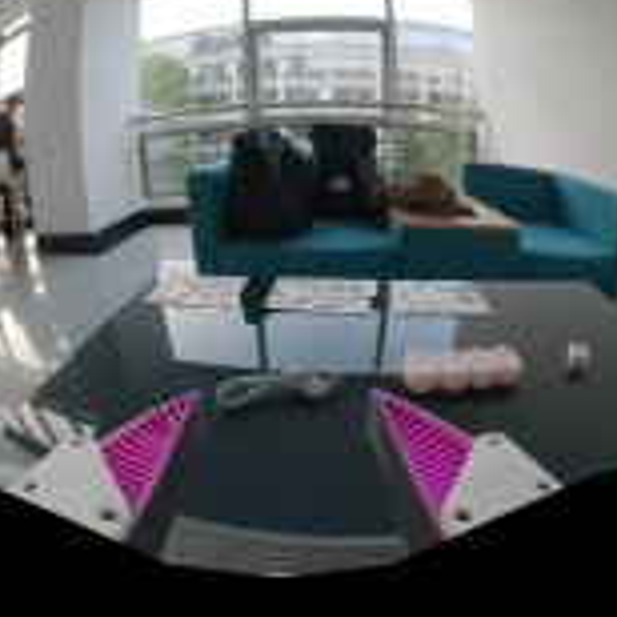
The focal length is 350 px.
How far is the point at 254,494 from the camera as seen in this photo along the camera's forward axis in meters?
0.330

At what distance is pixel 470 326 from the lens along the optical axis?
0.620 metres

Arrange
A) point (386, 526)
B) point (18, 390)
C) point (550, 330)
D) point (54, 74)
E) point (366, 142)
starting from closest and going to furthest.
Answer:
point (386, 526) → point (550, 330) → point (18, 390) → point (366, 142) → point (54, 74)

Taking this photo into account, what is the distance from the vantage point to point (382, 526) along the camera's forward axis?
11.48 inches

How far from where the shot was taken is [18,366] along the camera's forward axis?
1.171m

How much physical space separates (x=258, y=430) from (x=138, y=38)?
3.758m

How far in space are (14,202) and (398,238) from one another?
3.499m

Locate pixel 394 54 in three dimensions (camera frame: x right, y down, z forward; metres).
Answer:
(0.823, -2.195, 2.428)

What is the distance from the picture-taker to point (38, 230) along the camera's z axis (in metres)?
2.438

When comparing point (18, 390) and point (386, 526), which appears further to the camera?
point (18, 390)

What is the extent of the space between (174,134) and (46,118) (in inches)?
50.77

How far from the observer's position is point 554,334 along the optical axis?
1.851 feet

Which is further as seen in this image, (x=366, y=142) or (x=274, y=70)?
(x=274, y=70)

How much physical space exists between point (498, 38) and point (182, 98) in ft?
9.635

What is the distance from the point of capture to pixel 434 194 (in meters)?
1.103

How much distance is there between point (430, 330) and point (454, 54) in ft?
10.114

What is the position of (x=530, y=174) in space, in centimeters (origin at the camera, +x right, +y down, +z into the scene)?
(121.2, -65.8, 149.0)

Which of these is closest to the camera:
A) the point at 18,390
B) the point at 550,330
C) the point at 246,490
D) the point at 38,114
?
the point at 246,490

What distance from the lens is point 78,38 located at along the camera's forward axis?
1.640 meters

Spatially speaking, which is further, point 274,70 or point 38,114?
point 274,70

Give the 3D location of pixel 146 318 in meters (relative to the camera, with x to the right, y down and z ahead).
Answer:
(-0.319, 0.027, 0.645)

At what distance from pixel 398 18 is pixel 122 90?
2.658 meters

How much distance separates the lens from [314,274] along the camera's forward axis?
114.3cm
